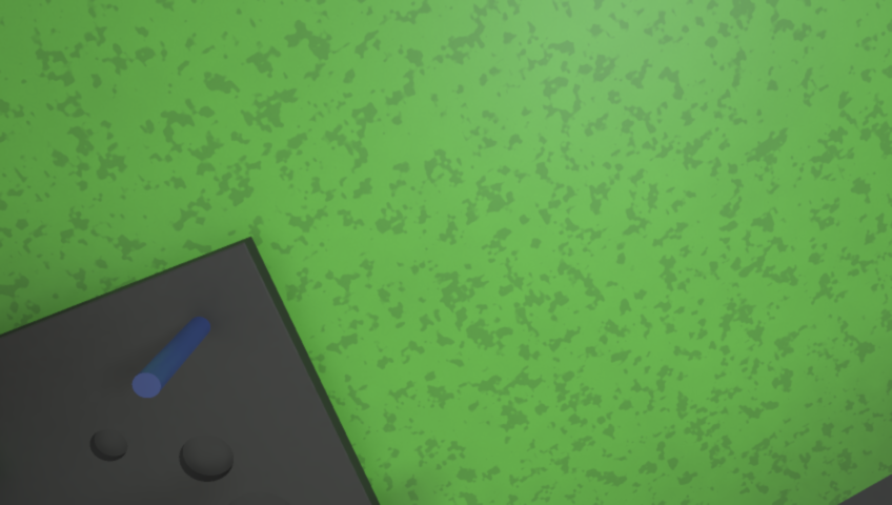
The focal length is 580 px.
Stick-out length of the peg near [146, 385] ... 45 millimeters
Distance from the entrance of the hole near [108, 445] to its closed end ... 3 millimeters
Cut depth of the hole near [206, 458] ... 4 millimeters
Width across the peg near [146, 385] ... 7 millimeters
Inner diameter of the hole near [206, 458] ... 20 millimeters
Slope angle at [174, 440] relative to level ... 0°
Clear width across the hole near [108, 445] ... 13 millimeters
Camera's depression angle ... 76°
